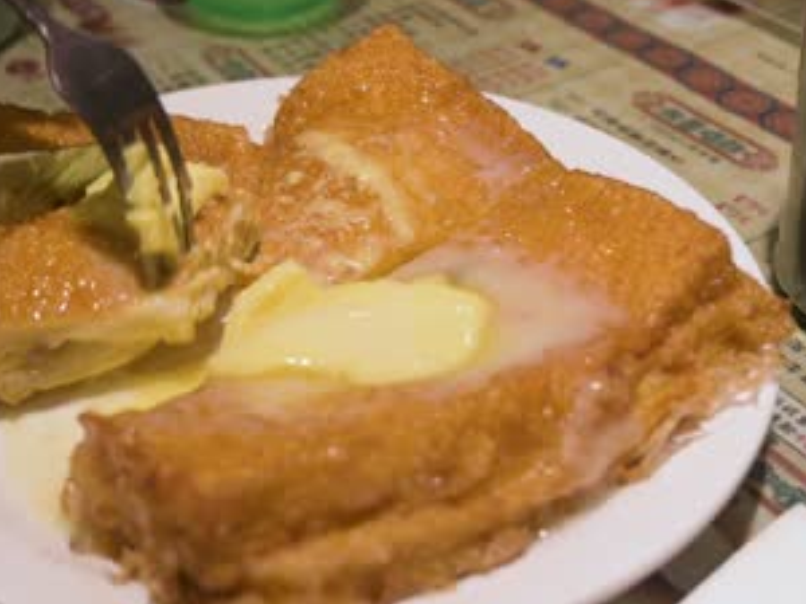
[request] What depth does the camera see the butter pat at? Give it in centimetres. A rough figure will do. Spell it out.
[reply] Thirty-eight centimetres.
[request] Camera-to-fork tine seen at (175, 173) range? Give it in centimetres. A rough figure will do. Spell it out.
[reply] Forty-one centimetres.
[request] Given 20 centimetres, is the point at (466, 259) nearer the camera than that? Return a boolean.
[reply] False
